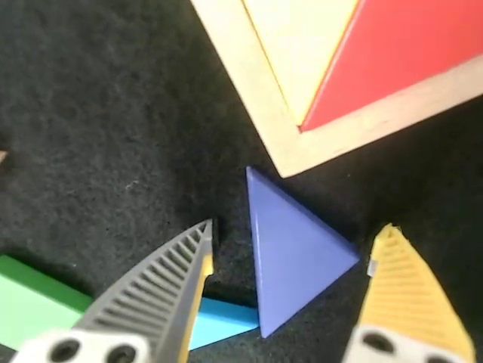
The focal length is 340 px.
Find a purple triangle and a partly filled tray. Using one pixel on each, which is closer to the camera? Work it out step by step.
Purple triangle: at (290, 257), depth ≈ 11.3 cm
Partly filled tray: at (250, 83), depth ≈ 8.7 cm
Depths: 8.7 < 11.3
Answer: partly filled tray
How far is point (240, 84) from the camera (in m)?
0.09
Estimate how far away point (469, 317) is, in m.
0.14
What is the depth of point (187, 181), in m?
0.11
